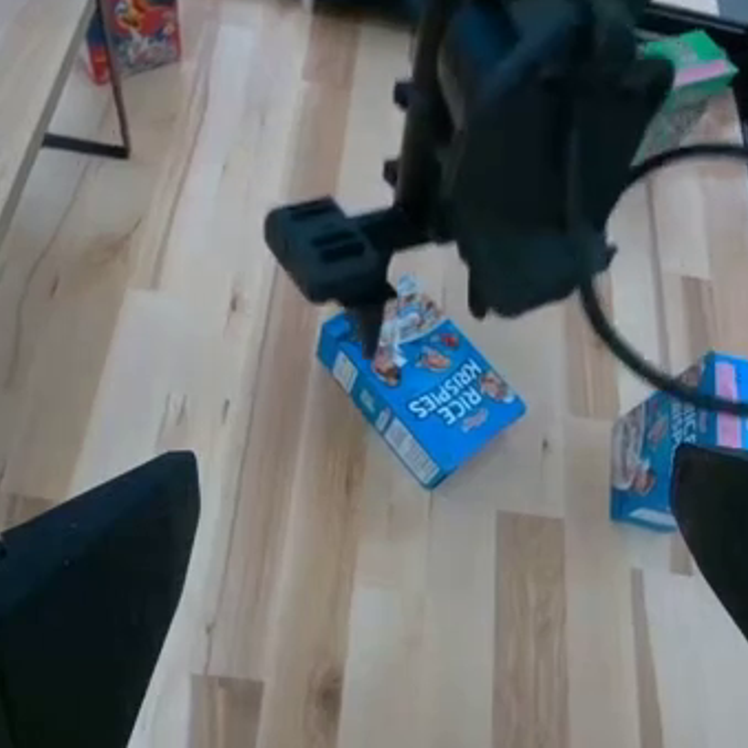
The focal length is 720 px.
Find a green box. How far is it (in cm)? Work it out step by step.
Position in the image: (707, 71)
Endpoints: (684, 136), (691, 32)
Apparent size = sqrt((691 - 684)^2 + (136 - 32)^2) = 104 px
True size ≈ 7.9 cm
Distance = focal length * true size / apparent size = 720 * 7.9 / 104 = 54.7 cm
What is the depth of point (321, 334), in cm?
46.5
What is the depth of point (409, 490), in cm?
46.2
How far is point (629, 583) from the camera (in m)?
0.461
